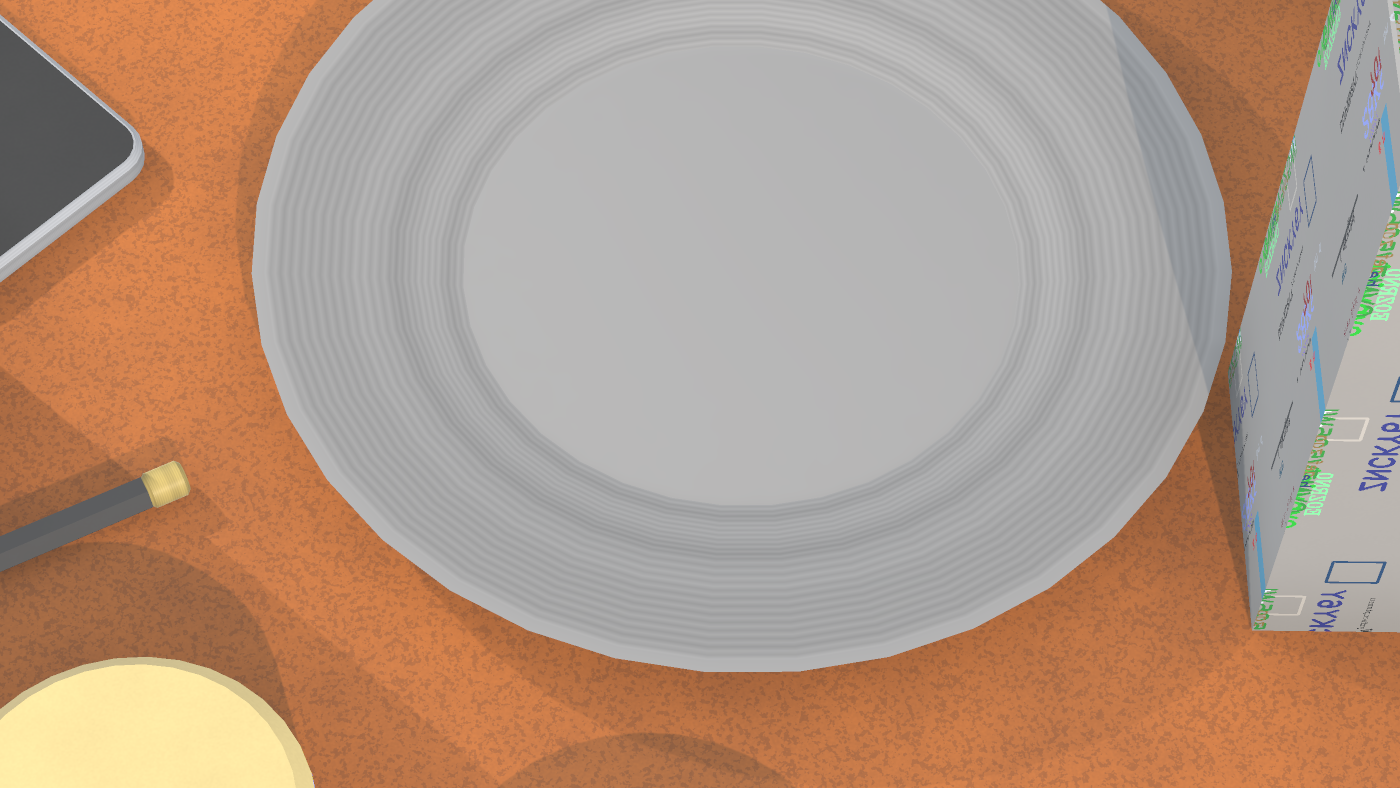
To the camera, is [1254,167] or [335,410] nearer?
[335,410]

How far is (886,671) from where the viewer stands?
78.1 cm

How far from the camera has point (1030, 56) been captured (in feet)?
2.837

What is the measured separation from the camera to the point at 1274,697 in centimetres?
77.8

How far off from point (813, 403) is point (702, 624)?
7.4 cm

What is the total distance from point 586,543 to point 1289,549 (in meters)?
0.167

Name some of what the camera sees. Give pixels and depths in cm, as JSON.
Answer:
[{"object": "plate", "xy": [742, 308], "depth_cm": 83.1}]

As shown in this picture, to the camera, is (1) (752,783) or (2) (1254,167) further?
(2) (1254,167)

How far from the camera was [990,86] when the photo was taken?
0.863 meters

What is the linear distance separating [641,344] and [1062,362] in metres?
0.106

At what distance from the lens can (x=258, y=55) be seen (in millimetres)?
877

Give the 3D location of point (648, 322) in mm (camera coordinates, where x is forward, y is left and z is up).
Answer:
(828, 13, 18)

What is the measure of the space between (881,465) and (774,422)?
0.029m

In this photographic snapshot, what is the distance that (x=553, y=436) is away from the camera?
2.656 ft

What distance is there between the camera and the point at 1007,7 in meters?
0.872

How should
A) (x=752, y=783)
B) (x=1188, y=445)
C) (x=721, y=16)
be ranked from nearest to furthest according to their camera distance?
1. (x=752, y=783)
2. (x=1188, y=445)
3. (x=721, y=16)

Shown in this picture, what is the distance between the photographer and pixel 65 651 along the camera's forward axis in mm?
781

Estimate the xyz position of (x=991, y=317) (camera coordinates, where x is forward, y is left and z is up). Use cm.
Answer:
(83.0, -7.4, 1.9)
